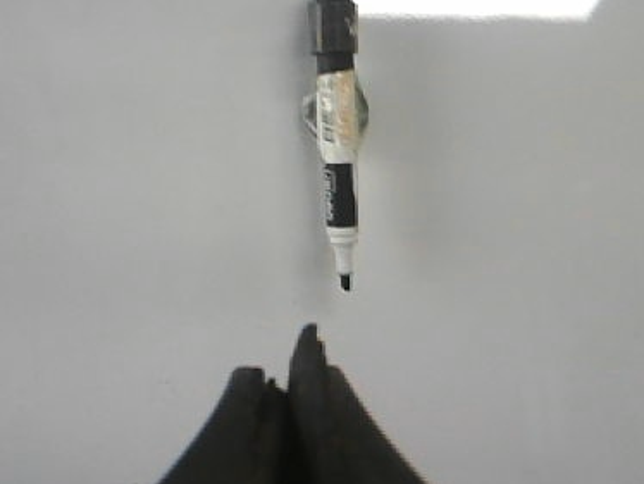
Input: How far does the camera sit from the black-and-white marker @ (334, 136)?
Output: 359mm
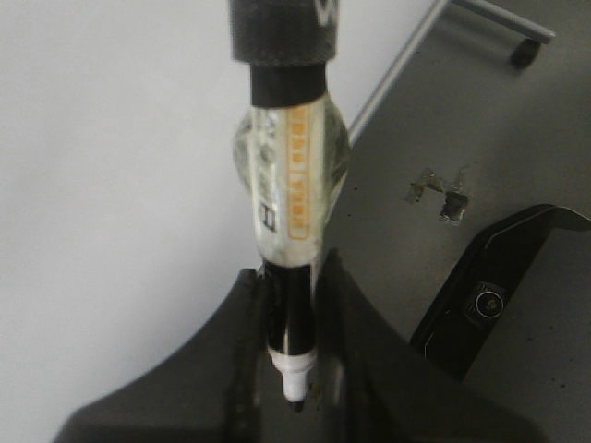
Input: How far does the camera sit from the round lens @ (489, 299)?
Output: 845mm
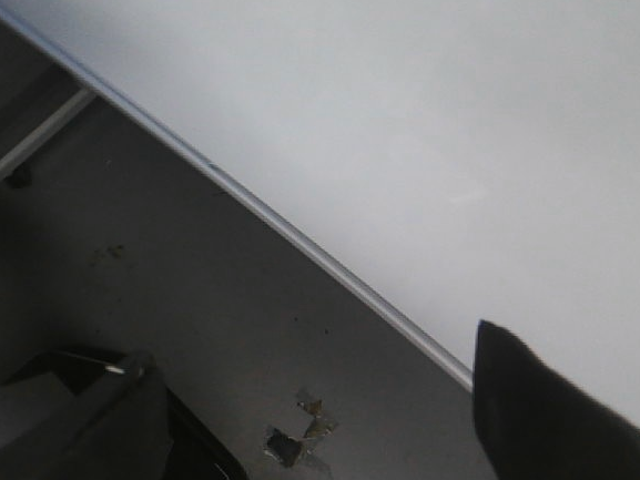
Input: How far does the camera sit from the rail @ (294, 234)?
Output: 480mm
